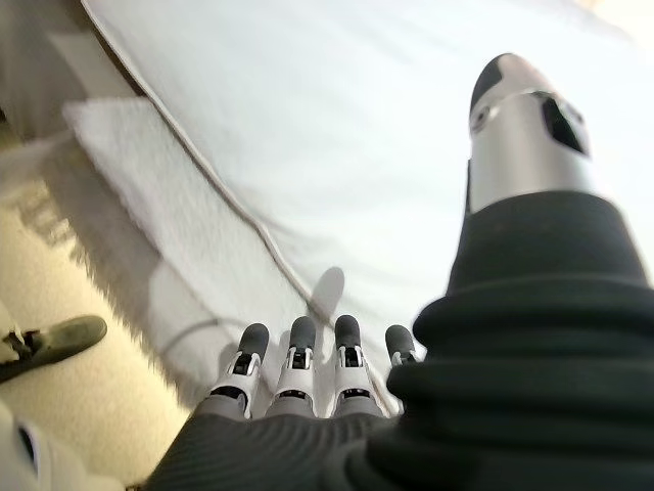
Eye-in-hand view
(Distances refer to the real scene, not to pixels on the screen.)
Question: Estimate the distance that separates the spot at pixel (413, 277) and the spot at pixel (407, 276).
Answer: 0.006 m.

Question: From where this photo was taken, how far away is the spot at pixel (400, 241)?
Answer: 0.306 m.

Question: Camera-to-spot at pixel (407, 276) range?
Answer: 0.292 m.

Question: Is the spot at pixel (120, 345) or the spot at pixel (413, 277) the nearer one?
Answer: The spot at pixel (413, 277).

